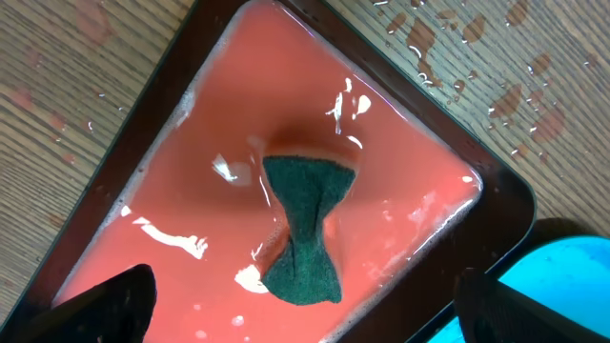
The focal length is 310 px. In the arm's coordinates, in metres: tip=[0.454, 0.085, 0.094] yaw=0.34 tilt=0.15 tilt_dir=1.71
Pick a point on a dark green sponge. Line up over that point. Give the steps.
Dark green sponge: pixel (310, 181)
Going straight down, the gripper lands at: (300, 198)
Error right in the picture ~ 0.005 m
Error up in the picture ~ 0.009 m
Picture right, in the arm's axes = (cos(yaw), sin(yaw)) = (cos(0.34), sin(0.34)) = (0.943, 0.333)
Picture up, in the arm's axes = (-sin(yaw), cos(yaw)) = (-0.333, 0.943)
Move = error right * picture right + error up * picture up = 0.005 * (0.943, 0.333) + 0.009 * (-0.333, 0.943) = (0.002, 0.010) m
Goal = tip + move = (0.454, 0.085) + (0.002, 0.010) = (0.456, 0.095) m
Length of the move = sqrt(0.002**2 + 0.010**2) = 0.010 m
Lined up before the move (within 0.02 m)? 0.010 < 0.02, so yes
